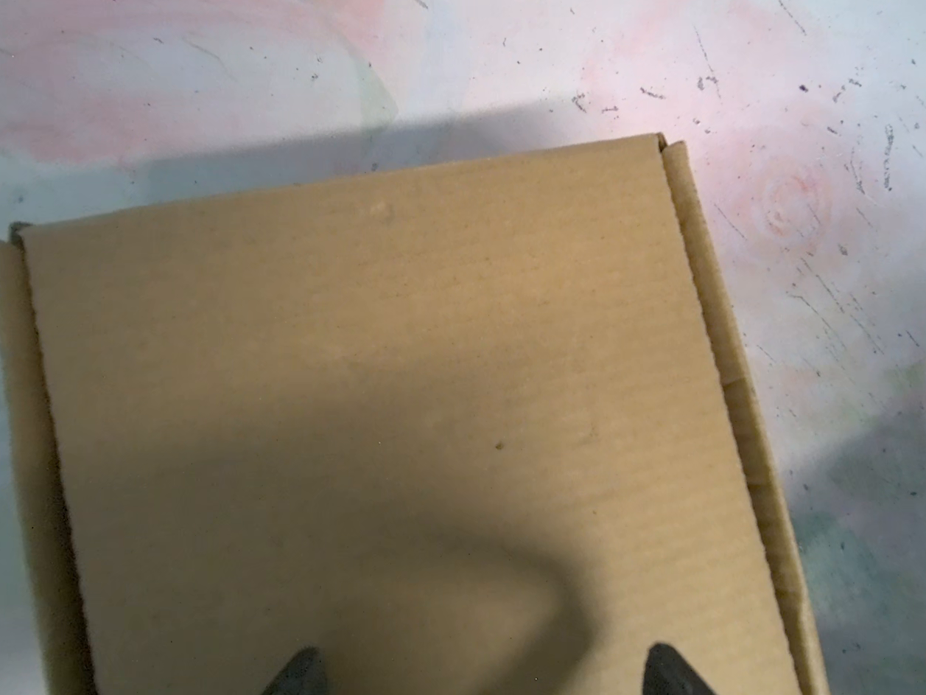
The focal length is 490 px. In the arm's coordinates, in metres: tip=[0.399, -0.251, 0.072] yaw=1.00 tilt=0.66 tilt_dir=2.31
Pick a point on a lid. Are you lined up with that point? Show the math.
Lid: pixel (407, 397)
Going straight down, the gripper lands at: (471, 656)
Gap right in the image ~ -0.014 m
Gap up in the image ~ 0.049 m
Image right, in the arm's axes = (cos(yaw), sin(yaw)) = (cos(1.00), sin(1.00)) = (0.540, 0.841)
Image up, in the arm's axes = (-sin(yaw), cos(yaw)) = (-0.841, 0.540)
Move = gap right * image right + gap up * image up = -0.014 * (0.540, 0.841) + 0.049 * (-0.841, 0.540) = (-0.049, 0.015) m
Target = tip + move = (0.399, -0.251) + (-0.049, 0.015) = (0.350, -0.236) m
Length of the move = sqrt((-0.049)**2 + 0.015**2) = 0.051 m
Lined up (within 0.02 m)? 0.051 >= 0.02, so no
